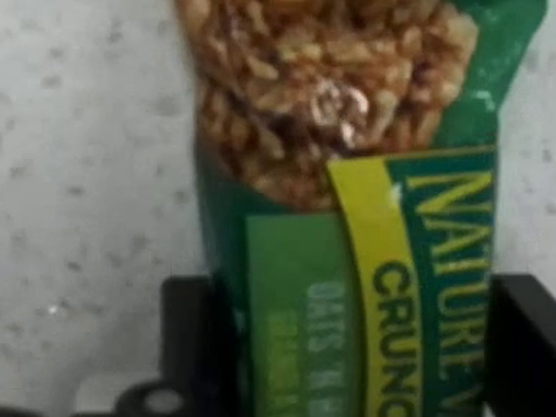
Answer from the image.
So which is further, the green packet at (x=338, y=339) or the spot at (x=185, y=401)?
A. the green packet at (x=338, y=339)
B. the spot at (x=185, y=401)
A
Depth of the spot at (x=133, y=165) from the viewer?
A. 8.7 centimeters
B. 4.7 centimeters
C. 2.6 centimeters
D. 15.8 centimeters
D
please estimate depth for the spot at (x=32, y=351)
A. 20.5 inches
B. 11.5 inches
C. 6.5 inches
C
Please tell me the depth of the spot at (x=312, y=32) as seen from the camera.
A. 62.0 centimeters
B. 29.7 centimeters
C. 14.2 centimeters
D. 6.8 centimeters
C
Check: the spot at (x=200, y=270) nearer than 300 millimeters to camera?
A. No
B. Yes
B
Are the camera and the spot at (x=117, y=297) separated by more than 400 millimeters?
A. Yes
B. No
B
